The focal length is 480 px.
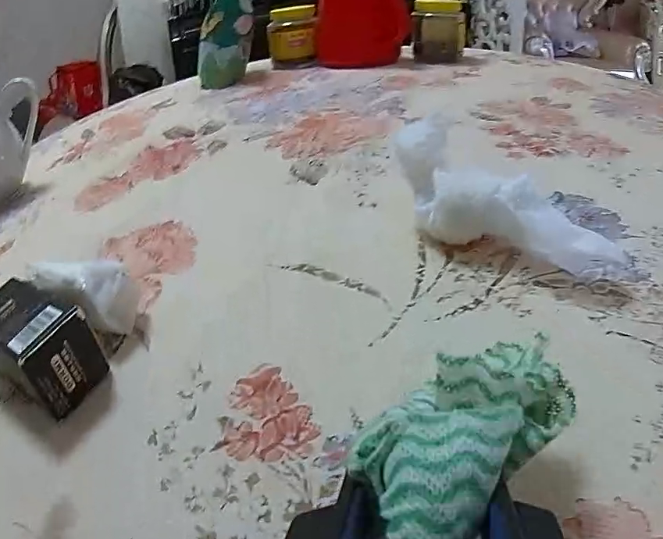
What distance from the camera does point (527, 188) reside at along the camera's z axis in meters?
0.236

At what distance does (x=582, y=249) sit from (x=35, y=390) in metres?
0.264

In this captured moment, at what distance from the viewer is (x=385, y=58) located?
730 millimetres

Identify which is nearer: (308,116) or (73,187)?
(73,187)

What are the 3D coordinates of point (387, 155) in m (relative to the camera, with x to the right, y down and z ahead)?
(0.044, -0.095, 0.391)

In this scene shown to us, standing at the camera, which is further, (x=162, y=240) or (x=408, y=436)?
(x=162, y=240)

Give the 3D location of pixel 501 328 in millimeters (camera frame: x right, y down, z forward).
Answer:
(76, 25, 204)

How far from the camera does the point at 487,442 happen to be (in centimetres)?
9.7

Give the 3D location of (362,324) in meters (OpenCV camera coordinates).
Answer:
(0.014, 0.025, 0.218)

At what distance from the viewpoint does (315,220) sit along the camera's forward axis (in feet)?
1.008

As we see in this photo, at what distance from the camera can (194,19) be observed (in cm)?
206.8

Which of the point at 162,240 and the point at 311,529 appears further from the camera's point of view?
the point at 162,240

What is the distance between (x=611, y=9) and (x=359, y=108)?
3623mm

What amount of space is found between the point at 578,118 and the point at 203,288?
1.455ft

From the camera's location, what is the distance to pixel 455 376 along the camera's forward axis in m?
0.116

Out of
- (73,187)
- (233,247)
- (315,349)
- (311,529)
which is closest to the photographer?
(311,529)

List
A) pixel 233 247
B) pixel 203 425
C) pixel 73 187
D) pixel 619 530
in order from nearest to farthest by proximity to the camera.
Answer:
1. pixel 619 530
2. pixel 203 425
3. pixel 233 247
4. pixel 73 187

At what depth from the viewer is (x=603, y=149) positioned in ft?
1.282

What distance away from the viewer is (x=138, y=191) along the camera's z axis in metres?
0.399

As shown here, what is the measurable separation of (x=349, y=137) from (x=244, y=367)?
287 mm

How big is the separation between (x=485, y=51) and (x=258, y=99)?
1.592 feet

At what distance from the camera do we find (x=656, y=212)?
28.8cm

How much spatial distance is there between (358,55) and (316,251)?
0.557 m
